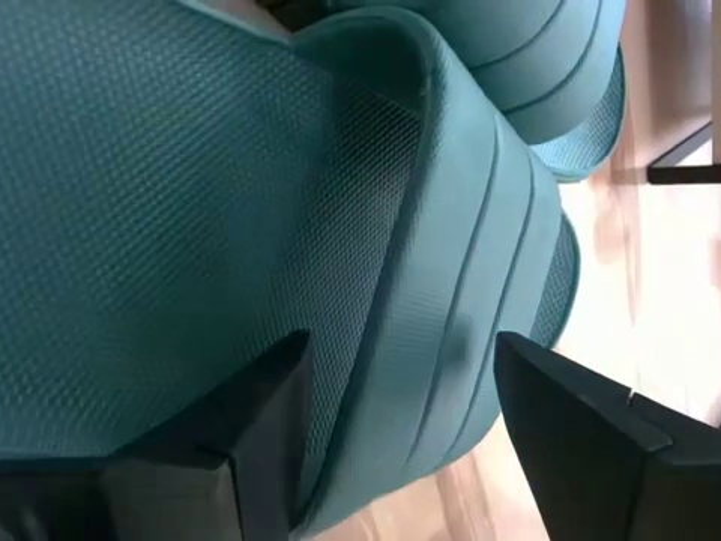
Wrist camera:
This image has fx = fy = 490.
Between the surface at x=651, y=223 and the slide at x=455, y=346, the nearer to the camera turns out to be the slide at x=455, y=346.
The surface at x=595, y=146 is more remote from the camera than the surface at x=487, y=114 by 8.9 centimetres.
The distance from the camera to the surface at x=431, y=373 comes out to 10.4 centimetres.
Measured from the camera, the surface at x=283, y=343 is 9.9 centimetres away.
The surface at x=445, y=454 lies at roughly 11.9 centimetres from the camera.
